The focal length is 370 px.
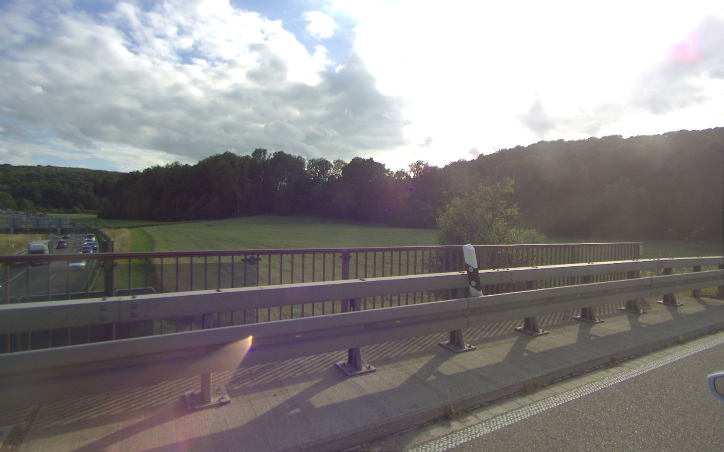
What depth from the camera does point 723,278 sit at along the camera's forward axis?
30.1ft

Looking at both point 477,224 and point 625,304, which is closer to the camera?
point 625,304

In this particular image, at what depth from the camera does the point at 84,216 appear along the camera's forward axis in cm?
4182

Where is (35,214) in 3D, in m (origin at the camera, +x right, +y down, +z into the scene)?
(-35.76, -1.45, 40.29)

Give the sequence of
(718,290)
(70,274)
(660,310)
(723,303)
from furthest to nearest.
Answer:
(718,290), (723,303), (660,310), (70,274)

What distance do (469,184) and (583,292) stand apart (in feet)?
40.4

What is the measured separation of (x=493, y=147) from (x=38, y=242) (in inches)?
2709

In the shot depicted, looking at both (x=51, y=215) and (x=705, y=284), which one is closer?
(x=705, y=284)

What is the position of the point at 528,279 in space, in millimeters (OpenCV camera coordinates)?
(2138, 634, 4855)

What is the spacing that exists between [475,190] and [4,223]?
157ft

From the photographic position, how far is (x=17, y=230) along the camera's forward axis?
128 feet

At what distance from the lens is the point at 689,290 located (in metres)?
7.49

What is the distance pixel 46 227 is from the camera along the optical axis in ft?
132

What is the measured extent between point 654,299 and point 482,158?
33.8 feet

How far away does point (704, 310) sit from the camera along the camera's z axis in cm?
599

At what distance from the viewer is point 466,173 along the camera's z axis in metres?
16.9

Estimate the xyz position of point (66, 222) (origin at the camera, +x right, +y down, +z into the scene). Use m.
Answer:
(-33.61, -0.74, 41.83)

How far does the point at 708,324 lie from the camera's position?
557cm

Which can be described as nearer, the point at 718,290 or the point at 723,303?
the point at 723,303

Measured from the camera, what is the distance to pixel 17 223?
130 feet

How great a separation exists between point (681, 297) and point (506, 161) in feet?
33.1

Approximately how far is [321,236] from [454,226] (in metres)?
59.8

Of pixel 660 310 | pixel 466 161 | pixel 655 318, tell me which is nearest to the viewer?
pixel 655 318
